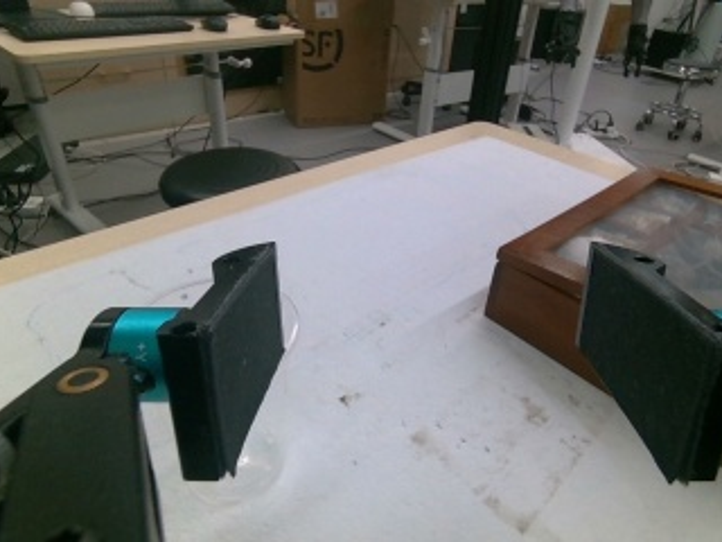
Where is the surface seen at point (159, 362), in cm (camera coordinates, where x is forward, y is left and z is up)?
(8.1, 3.2, -1.5)

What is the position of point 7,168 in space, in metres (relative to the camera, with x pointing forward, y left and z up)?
(1.962, 1.364, 0.398)

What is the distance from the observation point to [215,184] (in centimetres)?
106.6

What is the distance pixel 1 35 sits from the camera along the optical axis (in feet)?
4.023

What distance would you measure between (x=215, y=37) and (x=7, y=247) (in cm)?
91.1

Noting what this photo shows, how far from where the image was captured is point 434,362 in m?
0.328

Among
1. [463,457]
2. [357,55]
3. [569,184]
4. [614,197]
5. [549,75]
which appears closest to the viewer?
[463,457]

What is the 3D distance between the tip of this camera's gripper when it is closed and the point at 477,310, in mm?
277

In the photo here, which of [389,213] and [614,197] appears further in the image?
[389,213]

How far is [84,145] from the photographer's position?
234.1 centimetres

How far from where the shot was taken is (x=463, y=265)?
1.409 feet

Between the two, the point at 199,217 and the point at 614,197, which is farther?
the point at 199,217

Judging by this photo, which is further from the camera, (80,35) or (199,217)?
(80,35)

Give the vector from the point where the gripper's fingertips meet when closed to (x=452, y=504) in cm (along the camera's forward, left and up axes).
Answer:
(13.5, -3.0, -11.7)

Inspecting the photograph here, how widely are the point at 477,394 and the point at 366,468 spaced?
0.291 ft

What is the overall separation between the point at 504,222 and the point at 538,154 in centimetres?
22.6

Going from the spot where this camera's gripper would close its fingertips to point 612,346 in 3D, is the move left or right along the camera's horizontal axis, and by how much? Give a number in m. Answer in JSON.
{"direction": "right", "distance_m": 0.034}

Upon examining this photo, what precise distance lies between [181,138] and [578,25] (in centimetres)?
193.6

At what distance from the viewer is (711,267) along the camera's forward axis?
35.0 cm

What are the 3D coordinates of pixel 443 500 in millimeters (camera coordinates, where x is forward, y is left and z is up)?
(248, -42, -117)

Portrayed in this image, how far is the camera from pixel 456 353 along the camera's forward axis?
1.107ft

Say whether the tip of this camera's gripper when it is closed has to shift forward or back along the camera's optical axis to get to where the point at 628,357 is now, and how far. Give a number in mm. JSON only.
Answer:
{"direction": "back", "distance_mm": 22}

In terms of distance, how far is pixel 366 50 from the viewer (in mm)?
2538

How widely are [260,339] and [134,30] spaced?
59.96 inches

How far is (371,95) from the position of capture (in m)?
2.683

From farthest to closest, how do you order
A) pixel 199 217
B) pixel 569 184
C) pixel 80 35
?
pixel 80 35, pixel 569 184, pixel 199 217

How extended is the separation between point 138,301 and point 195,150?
219.6 centimetres
